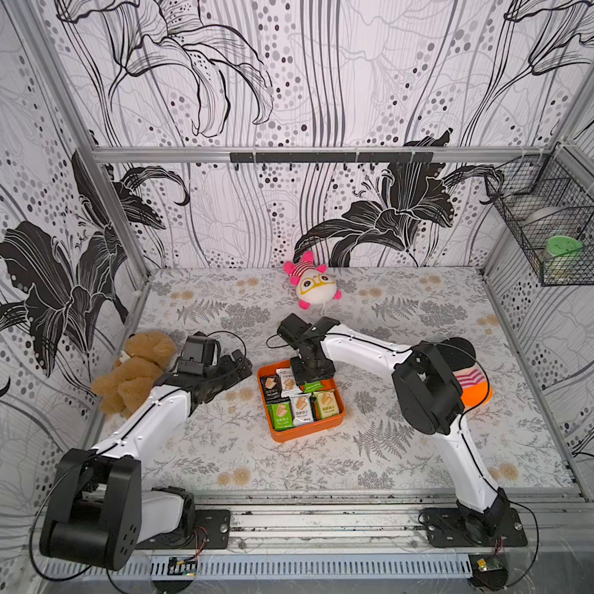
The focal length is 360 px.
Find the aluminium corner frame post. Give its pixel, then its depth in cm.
(104, 188), 99.5 cm
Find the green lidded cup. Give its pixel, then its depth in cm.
(562, 249), 80.3 cm
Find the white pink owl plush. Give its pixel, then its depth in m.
(313, 285), 1.098 m
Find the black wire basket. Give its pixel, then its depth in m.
(571, 229), 0.826 m
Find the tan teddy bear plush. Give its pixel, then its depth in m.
(147, 352), 0.930 m
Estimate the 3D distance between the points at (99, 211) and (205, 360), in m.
0.608
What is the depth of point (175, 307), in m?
1.145
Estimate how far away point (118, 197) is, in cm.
104.6
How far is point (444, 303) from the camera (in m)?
1.149
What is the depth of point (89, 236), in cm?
96.4
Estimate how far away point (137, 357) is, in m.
0.925
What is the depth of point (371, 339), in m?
0.655
